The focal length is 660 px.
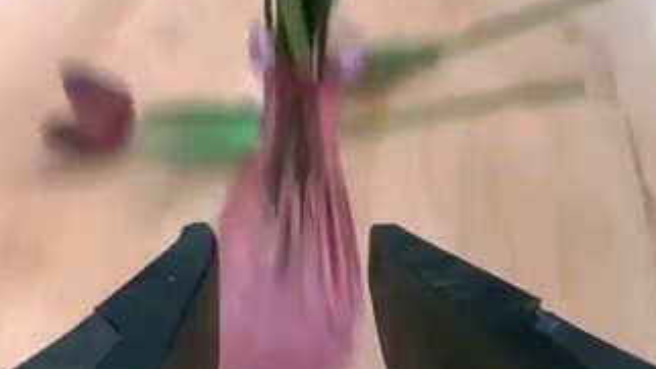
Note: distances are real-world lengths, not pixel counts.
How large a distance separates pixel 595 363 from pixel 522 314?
11 millimetres

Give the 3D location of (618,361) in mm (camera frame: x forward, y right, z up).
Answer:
(68, 27, -17)

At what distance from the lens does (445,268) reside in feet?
0.30

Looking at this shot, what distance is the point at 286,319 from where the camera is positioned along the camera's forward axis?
0.886ft

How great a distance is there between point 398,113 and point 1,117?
232 mm

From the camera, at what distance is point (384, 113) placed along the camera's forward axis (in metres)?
0.40

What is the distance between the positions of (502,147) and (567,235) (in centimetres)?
6.5

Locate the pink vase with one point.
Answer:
(286,268)

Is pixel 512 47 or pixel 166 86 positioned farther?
pixel 512 47

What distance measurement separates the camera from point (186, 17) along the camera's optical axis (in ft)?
1.47

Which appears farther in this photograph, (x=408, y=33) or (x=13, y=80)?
(x=408, y=33)

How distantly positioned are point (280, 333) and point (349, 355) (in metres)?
0.03

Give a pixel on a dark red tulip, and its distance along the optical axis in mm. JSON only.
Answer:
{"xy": [92, 102], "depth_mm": 340}

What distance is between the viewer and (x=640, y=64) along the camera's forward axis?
465mm

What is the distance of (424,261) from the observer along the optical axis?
92mm

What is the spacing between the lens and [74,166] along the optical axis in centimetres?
33.8

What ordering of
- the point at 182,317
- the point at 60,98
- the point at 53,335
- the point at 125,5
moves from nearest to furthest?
1. the point at 182,317
2. the point at 53,335
3. the point at 60,98
4. the point at 125,5

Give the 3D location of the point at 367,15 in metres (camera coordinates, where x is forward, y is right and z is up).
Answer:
(0.474, 0.027, 0.121)

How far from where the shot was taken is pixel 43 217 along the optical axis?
0.31 m
